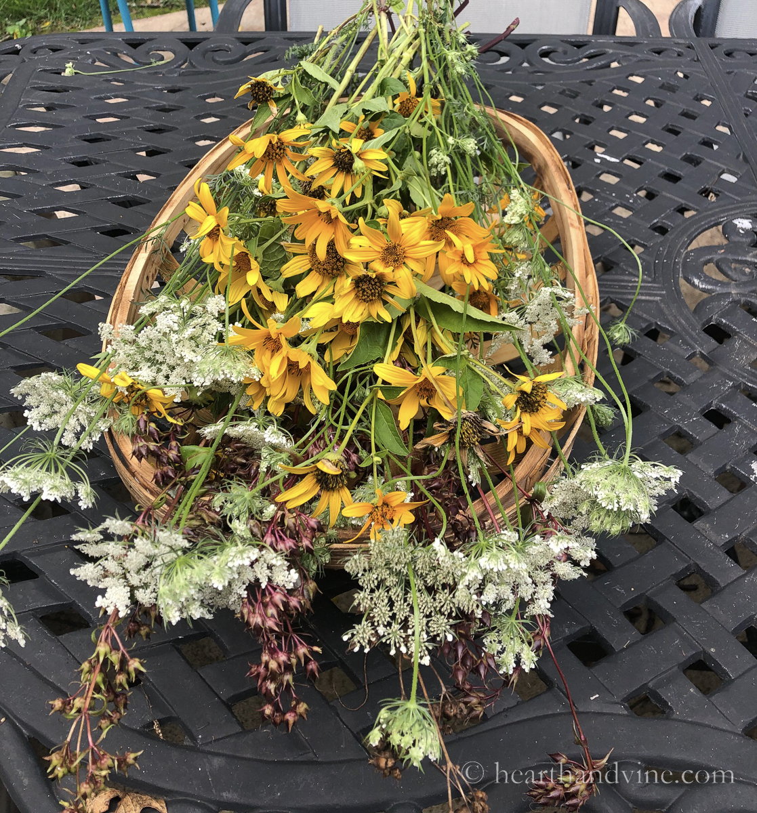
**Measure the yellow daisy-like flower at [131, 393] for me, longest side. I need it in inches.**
roughly 3.2 inches

